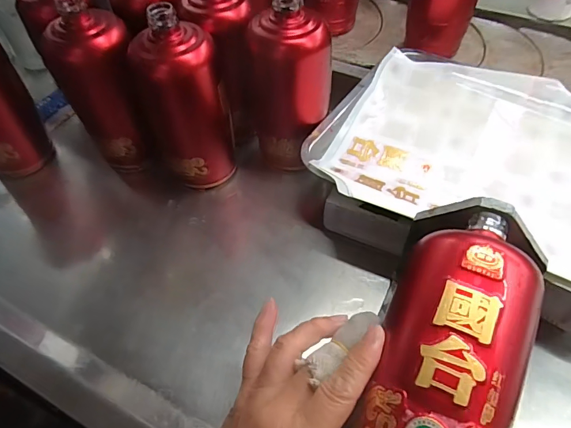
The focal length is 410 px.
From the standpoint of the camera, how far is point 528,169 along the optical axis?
417mm

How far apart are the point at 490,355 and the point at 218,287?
251 millimetres

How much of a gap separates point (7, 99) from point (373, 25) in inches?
19.84

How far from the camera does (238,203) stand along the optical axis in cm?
47.1

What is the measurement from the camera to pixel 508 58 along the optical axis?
1.860 ft

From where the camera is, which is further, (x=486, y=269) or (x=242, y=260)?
(x=242, y=260)

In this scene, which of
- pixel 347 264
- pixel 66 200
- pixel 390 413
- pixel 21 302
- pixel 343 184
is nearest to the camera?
pixel 390 413

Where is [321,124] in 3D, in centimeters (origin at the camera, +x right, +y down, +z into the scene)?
(3.9, -9.7, 44.2)

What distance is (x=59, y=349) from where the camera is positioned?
0.39m

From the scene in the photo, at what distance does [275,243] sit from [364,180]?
11.3 centimetres

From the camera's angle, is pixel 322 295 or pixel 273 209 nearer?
pixel 322 295

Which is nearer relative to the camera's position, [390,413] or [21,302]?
[390,413]

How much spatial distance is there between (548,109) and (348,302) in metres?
0.32

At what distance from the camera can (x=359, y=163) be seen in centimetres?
42.4

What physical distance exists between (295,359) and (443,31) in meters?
0.48

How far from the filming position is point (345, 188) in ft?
1.20

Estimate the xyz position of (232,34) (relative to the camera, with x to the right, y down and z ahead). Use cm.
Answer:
(-5.6, -18.9, 43.4)

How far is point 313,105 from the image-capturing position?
0.43m

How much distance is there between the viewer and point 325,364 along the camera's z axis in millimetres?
242

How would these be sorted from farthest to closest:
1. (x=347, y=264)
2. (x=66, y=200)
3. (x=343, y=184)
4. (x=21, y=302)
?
1. (x=66, y=200)
2. (x=21, y=302)
3. (x=347, y=264)
4. (x=343, y=184)

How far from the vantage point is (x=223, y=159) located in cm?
46.4

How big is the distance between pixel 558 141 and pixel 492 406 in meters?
0.34

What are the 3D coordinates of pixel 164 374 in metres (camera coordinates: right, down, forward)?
(-0.101, 0.134, 0.349)
